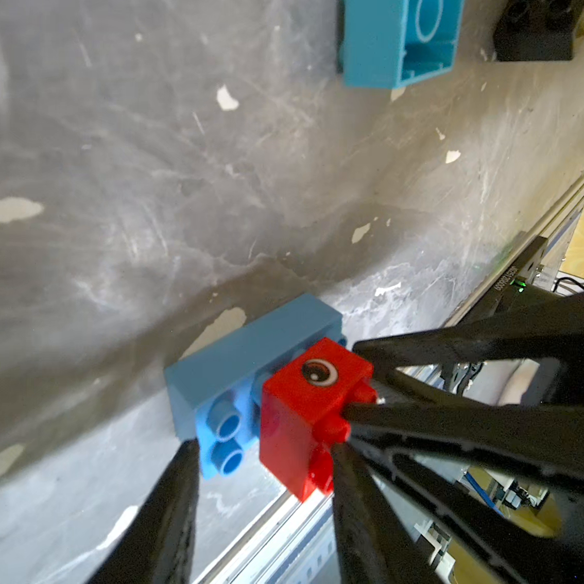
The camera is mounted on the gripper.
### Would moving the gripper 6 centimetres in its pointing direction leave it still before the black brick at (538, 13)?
yes

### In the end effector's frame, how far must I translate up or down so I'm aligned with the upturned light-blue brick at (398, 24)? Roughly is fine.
up 10 centimetres

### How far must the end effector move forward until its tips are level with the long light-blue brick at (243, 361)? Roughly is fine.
2 centimetres

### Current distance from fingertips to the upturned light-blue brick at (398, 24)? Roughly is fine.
12 centimetres

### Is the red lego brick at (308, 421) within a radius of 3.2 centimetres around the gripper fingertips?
yes

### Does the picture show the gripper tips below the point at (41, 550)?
no

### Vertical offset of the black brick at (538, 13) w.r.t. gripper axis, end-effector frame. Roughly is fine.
up 11 centimetres

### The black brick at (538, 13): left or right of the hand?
right

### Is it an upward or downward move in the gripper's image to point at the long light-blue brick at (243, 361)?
up

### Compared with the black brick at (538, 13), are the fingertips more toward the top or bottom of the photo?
bottom

